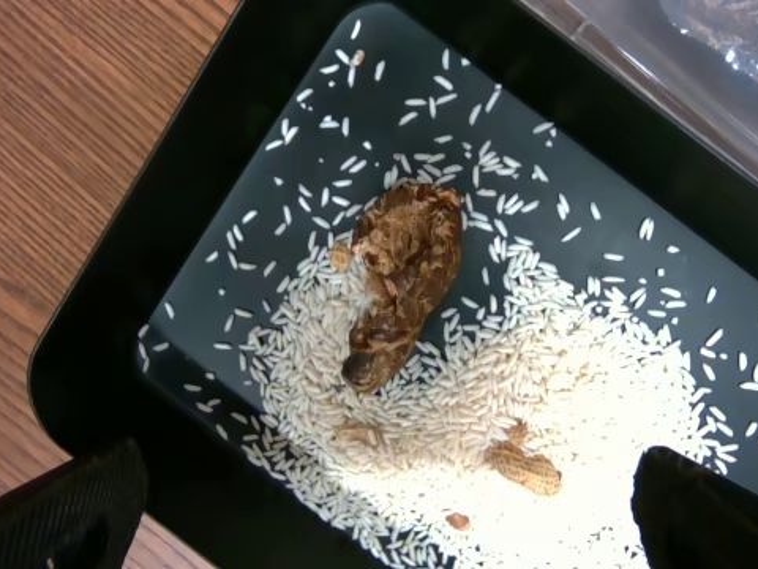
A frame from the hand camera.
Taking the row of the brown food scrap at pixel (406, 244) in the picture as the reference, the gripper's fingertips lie below it.
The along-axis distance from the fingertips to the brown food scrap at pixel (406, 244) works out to 7.5 centimeters.
